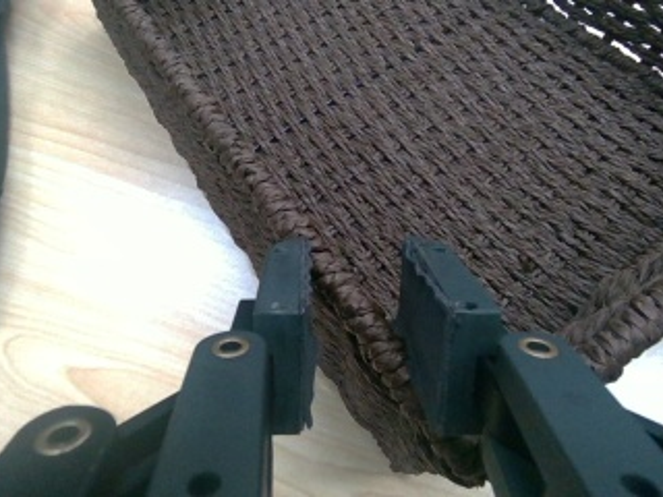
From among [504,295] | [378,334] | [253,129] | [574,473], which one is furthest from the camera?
[253,129]

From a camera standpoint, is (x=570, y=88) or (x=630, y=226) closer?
(x=630, y=226)

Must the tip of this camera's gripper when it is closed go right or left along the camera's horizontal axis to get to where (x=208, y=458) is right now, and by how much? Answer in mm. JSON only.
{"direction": "left", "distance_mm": 19}

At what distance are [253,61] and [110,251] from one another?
0.471 feet

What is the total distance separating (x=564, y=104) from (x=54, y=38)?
1.200 feet

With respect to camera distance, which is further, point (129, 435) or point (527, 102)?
point (527, 102)

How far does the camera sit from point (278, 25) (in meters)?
0.295

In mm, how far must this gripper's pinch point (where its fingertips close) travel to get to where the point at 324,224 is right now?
110

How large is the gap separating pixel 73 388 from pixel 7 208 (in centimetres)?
13.1

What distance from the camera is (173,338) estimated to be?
9.01 inches

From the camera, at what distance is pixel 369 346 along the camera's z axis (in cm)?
10.0

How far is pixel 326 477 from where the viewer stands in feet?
0.639

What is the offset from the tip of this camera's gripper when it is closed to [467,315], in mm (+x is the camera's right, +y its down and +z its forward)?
(17, 5, -38)

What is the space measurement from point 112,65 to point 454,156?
0.253 m

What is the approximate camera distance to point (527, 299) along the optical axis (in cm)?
19.8

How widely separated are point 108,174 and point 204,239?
0.083 metres

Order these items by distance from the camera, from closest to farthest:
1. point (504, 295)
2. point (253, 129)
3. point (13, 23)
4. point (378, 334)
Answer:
point (378, 334) < point (504, 295) < point (253, 129) < point (13, 23)

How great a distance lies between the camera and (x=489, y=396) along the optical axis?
75 mm

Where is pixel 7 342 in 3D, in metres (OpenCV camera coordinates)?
(-0.174, 0.051, 0.234)

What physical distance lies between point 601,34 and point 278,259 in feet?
0.941

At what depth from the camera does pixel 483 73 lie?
10.68 inches

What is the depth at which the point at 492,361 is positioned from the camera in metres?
0.075

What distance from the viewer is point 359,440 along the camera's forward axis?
7.88 inches

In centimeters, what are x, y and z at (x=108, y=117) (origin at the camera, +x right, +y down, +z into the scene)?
(-15.1, -8.9, 29.9)

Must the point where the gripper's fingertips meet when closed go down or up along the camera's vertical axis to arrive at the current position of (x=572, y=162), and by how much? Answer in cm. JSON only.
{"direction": "up", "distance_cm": 5.1}

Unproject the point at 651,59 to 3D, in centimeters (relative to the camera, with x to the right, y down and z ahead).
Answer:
(18.2, -10.8, 26.1)

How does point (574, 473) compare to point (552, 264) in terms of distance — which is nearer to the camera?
point (574, 473)
